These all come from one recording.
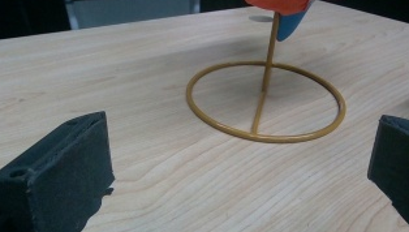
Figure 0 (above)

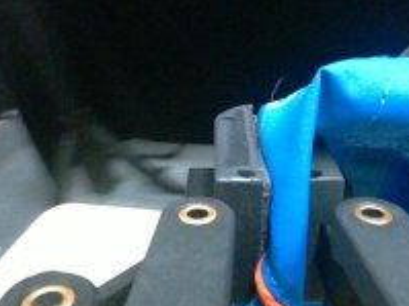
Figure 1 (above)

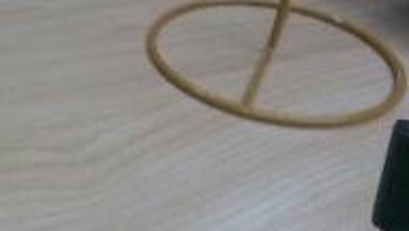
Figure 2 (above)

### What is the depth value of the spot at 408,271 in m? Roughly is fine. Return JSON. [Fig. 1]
{"result_m": 0.06}

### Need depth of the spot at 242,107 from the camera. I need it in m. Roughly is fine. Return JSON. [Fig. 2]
{"result_m": 0.26}

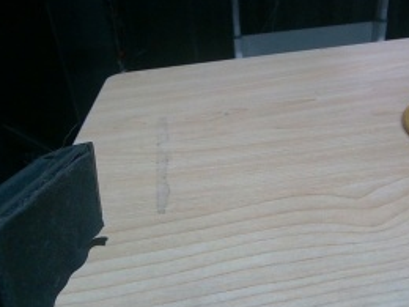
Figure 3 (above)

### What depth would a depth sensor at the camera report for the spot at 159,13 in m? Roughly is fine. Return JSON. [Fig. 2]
{"result_m": 0.35}

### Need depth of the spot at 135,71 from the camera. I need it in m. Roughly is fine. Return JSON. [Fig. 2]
{"result_m": 0.28}

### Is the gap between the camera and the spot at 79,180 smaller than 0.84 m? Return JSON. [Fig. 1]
{"result": false}

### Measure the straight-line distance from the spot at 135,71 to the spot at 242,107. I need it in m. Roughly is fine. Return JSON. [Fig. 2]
{"result_m": 0.07}

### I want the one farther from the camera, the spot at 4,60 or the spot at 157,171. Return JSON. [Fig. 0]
{"result": "spot at 4,60"}

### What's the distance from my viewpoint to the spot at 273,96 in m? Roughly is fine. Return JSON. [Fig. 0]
{"result_m": 0.29}

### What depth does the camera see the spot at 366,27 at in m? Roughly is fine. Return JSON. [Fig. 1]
{"result_m": 1.08}

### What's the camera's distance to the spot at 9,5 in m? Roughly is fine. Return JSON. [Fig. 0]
{"result_m": 1.35}

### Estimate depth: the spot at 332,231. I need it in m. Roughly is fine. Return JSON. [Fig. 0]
{"result_m": 0.16}

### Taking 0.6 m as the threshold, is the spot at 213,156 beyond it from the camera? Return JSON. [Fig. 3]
{"result": false}

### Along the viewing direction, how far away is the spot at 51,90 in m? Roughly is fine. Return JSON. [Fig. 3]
{"result_m": 1.26}

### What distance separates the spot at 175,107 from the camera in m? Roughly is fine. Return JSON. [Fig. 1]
{"result_m": 1.51}

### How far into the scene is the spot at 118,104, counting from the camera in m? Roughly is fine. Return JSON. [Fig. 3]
{"result_m": 0.40}

